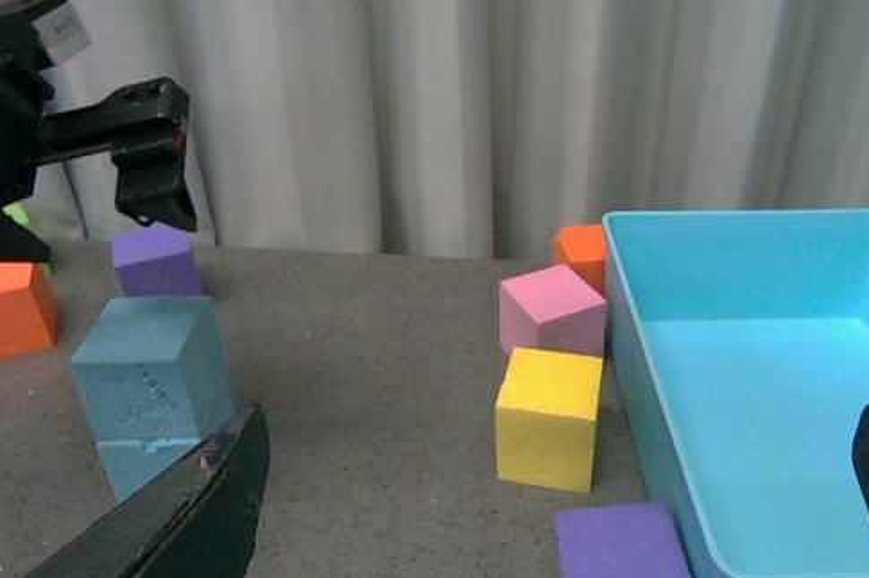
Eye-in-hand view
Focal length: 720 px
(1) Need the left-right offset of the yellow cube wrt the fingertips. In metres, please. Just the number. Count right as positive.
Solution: +0.027
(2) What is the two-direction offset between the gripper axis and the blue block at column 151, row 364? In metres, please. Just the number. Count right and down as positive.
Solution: -0.185, +0.161
